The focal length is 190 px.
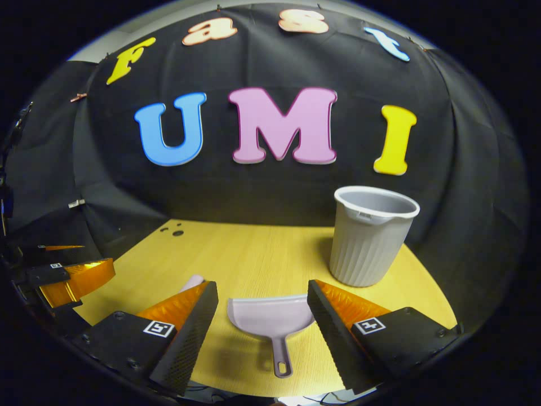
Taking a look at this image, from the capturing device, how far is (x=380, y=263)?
14.65 inches

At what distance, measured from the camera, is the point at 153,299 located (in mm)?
364

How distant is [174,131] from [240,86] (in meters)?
0.314

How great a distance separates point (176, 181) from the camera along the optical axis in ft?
2.234

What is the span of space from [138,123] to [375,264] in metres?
1.009

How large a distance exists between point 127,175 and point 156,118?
363 millimetres

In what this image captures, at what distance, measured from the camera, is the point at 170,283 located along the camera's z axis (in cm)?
43.8

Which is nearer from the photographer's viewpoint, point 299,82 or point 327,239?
point 299,82

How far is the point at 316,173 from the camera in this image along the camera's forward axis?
2.076ft

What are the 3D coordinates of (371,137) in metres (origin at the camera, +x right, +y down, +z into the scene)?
(0.372, -0.269, 0.544)

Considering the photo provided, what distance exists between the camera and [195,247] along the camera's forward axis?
2.095 feet

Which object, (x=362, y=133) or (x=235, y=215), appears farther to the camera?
(x=235, y=215)

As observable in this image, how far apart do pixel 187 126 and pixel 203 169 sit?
8.11 inches

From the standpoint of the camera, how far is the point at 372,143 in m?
0.554

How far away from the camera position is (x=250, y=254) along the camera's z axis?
1.995 feet

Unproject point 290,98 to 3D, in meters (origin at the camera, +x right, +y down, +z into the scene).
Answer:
(0.073, -0.392, 0.502)
